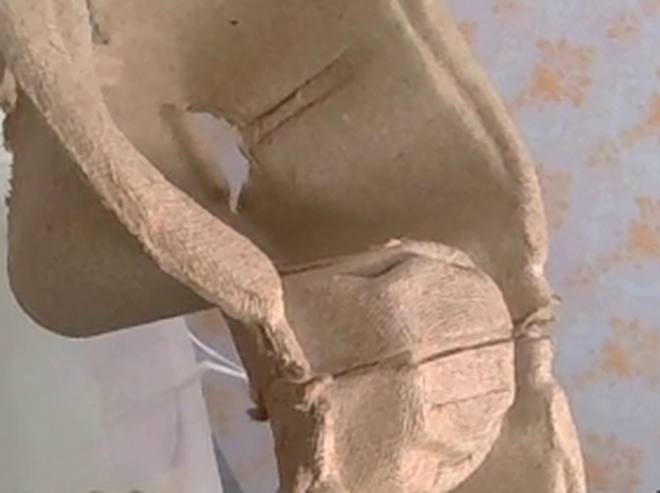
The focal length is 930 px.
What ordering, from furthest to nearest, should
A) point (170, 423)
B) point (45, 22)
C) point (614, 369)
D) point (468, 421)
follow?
point (614, 369), point (170, 423), point (468, 421), point (45, 22)

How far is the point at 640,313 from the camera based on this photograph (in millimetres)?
659

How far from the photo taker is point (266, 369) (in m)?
0.096

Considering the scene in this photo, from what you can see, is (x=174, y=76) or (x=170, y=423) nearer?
(x=174, y=76)

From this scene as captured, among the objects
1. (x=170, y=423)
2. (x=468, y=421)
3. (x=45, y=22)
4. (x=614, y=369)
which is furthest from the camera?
(x=614, y=369)

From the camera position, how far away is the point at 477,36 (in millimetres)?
737

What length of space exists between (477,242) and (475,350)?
1.8cm

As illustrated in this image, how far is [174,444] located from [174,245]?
0.918 feet

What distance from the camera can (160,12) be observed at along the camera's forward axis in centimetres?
11.3

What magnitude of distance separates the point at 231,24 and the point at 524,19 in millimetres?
634

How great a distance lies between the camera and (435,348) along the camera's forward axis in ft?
0.342

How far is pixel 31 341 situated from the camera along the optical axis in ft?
1.034

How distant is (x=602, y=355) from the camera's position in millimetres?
671

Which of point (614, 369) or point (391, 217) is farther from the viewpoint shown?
point (614, 369)

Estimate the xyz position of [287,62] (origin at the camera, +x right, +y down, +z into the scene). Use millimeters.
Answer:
(-6, -23, 120)

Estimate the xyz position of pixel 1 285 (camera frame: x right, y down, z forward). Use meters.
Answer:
(-0.114, 0.013, 0.313)

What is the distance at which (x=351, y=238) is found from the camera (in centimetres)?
12.7

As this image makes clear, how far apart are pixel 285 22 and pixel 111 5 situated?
0.070ft

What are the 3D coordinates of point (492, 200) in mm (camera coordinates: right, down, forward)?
(20, -5, 119)

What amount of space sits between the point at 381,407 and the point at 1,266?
247 millimetres

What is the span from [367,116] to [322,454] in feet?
0.155

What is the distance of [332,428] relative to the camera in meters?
0.094

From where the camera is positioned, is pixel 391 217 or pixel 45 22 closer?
pixel 45 22
